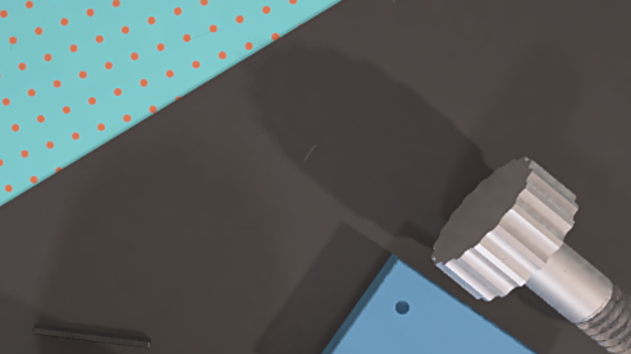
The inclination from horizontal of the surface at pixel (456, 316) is 0 degrees.
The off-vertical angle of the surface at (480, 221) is 0 degrees.
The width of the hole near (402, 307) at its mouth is 0.2 inches.
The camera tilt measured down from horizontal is 86 degrees.
